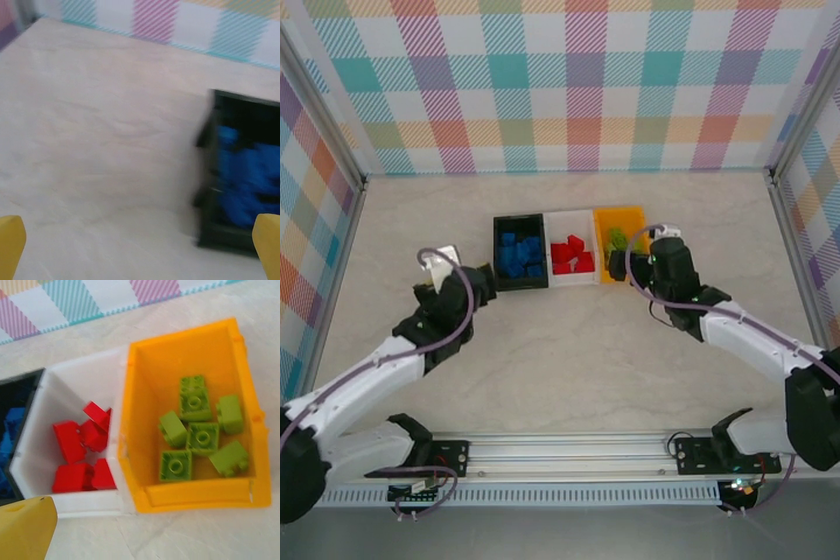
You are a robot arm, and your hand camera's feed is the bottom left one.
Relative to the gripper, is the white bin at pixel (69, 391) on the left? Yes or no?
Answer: Yes.
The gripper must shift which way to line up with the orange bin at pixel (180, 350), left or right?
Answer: right
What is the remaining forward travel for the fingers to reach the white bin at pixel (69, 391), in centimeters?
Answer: 22.3
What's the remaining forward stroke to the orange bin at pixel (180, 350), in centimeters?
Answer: 19.4
